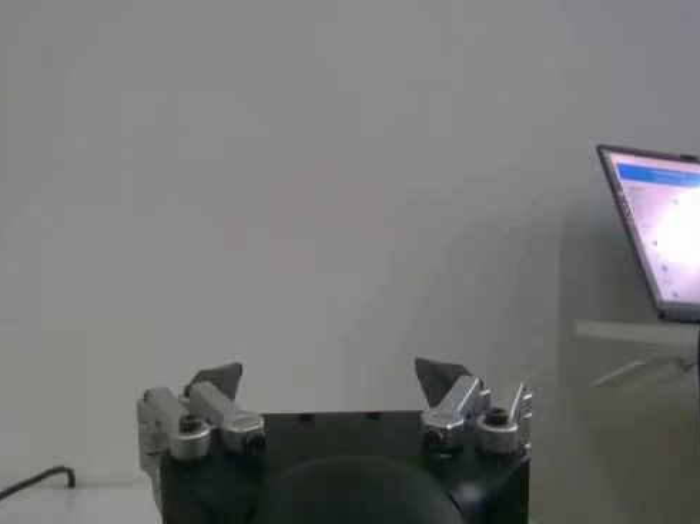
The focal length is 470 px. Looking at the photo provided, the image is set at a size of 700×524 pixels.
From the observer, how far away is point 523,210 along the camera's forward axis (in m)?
0.691

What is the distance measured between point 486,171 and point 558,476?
1.435 feet

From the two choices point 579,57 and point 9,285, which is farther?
point 579,57

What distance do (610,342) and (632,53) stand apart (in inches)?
17.64

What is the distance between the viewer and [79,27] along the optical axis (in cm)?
54.4

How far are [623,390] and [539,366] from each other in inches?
4.68

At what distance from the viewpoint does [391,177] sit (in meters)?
0.642

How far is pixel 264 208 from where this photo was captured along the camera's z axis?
59.6 cm

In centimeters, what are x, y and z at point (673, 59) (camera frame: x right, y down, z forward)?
(51.1, -32.1, 77.9)

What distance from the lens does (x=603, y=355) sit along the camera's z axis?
70.2cm

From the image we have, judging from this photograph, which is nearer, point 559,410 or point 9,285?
point 9,285

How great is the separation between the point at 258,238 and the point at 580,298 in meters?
0.472

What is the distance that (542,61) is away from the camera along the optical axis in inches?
28.19

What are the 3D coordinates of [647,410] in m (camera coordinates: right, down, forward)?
(0.435, 0.218, 0.708)

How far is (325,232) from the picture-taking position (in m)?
0.614

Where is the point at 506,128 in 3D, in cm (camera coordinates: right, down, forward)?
(22.4, -19.1, 69.4)

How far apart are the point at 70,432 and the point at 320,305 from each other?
333 millimetres

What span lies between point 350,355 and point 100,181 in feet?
1.235

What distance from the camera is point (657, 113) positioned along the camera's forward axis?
0.766m

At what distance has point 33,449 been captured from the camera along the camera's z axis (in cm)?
51.3

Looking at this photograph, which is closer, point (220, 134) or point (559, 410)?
point (220, 134)
